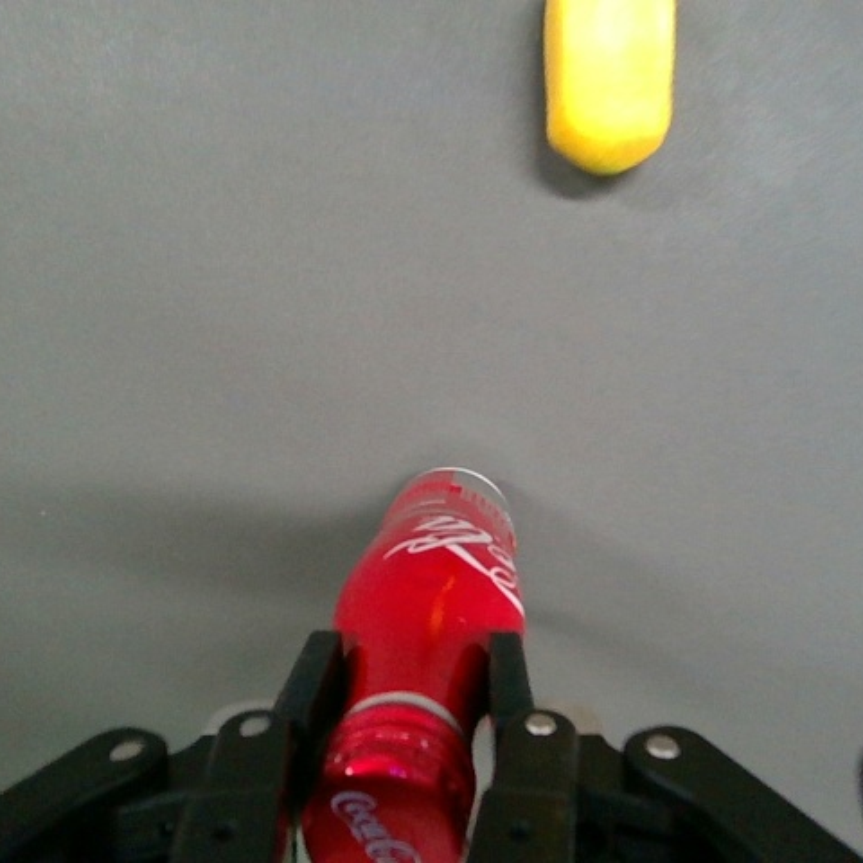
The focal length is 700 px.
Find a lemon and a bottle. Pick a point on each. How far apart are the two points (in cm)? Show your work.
Lemon: pixel (608, 80), depth ≈ 24.1 cm
Bottle: pixel (432, 619), depth ≈ 14.9 cm
Offset in the image plane ≈ 17.4 cm
Depth offset = 24.1 − 14.9 = 9.2 cm
Total distance = √(offset in the image plane² + depth offset²) = √(17.4² + 9.2²) = 19.7 cm
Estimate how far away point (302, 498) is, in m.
0.31
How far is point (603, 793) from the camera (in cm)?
9.8
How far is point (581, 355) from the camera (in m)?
0.30
